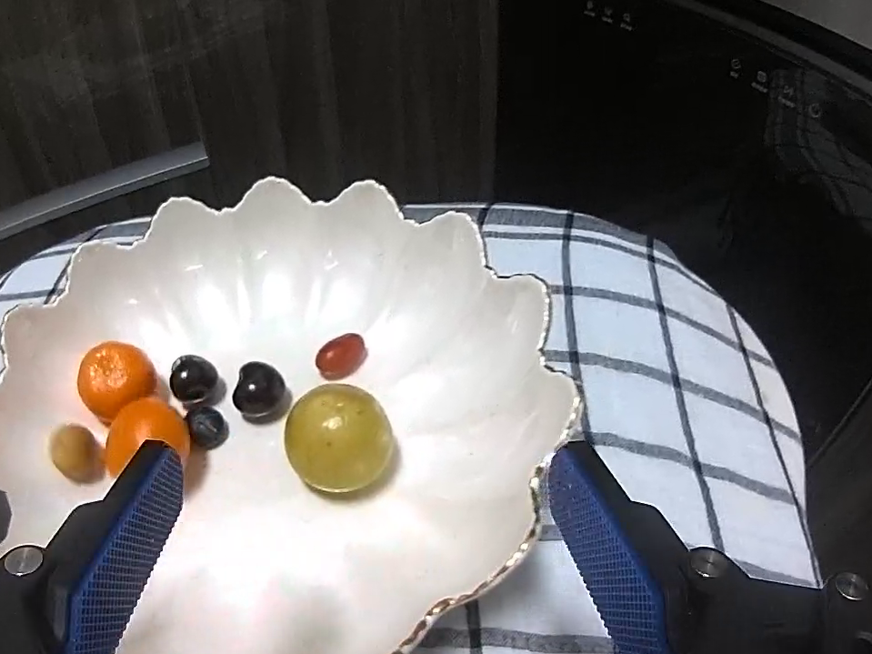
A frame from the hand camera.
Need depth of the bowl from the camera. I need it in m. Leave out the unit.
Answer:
0.215
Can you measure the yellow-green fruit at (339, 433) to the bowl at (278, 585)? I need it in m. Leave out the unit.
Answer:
0.073
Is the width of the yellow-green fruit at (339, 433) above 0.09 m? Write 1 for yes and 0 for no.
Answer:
0
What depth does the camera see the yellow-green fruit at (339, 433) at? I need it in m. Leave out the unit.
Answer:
0.228
